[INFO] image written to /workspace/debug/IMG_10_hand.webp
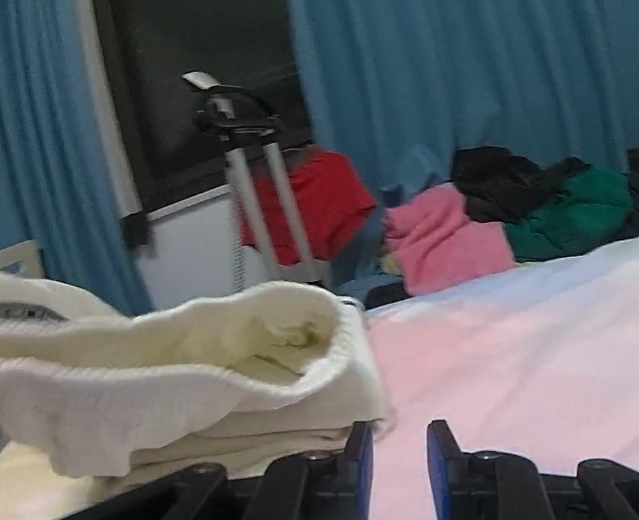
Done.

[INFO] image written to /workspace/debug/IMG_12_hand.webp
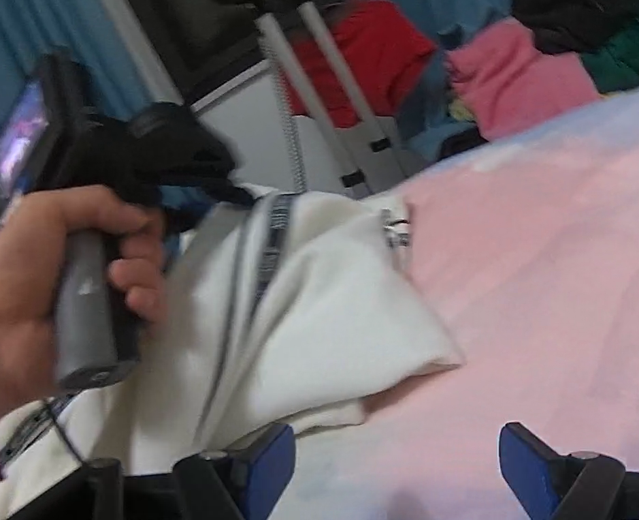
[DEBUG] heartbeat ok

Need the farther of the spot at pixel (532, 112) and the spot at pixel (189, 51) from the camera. the spot at pixel (189, 51)
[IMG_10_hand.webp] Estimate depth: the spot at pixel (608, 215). 114 cm
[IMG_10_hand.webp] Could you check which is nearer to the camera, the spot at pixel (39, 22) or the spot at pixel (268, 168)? the spot at pixel (268, 168)
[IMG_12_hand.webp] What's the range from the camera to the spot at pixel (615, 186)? 35 cm
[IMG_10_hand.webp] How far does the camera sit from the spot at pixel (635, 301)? 48 cm
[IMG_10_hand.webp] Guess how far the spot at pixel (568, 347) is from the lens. 45 cm
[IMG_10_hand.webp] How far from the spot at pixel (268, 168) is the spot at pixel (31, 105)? 120 cm
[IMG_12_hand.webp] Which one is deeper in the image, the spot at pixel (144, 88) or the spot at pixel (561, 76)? the spot at pixel (144, 88)
